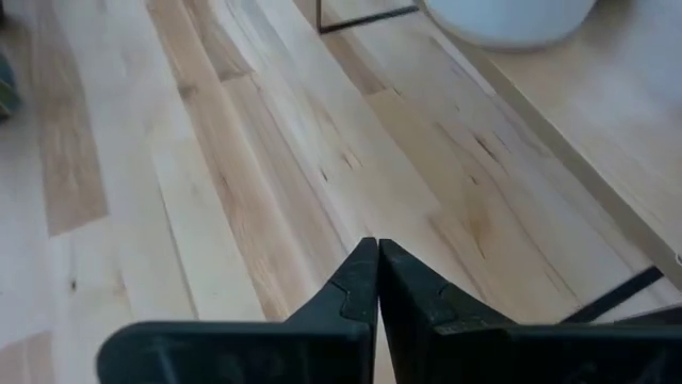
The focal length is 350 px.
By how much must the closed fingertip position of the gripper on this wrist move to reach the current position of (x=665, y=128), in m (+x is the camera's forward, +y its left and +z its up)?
(0.068, -0.154, 0.053)

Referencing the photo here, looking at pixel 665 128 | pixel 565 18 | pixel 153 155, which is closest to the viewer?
pixel 665 128

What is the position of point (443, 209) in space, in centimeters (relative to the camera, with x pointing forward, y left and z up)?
(32.0, -9.0, -1.3)

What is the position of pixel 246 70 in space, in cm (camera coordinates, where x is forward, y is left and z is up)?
(40.4, 11.8, 14.7)

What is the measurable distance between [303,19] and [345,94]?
148 millimetres

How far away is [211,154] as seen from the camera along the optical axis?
34.2cm

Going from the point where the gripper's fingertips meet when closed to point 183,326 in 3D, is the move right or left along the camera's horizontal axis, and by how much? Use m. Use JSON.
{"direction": "left", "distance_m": 0.027}

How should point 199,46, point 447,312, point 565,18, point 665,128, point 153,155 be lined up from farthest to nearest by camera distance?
1. point 199,46
2. point 153,155
3. point 565,18
4. point 665,128
5. point 447,312

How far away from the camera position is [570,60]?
20.0cm

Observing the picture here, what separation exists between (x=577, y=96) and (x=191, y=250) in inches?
11.59

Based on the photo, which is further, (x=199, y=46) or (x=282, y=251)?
(x=199, y=46)

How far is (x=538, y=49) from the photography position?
203 millimetres

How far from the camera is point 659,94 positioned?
0.621 feet

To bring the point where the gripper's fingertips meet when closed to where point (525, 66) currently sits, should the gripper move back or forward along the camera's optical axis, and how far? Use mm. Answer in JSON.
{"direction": "forward", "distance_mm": 86}

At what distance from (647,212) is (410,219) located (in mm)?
180

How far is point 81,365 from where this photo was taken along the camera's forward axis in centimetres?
24.4

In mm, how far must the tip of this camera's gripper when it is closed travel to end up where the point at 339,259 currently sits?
187

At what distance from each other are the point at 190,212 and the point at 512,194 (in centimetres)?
30.1

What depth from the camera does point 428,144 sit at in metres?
0.36

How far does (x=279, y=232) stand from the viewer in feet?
0.99

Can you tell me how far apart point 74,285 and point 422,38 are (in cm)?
45.4

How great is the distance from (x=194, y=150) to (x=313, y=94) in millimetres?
142

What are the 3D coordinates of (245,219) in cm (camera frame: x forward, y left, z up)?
(30.8, 9.0, -2.1)

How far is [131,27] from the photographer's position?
438mm

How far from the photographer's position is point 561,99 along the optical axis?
183 millimetres

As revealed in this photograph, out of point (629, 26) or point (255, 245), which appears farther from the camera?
point (255, 245)
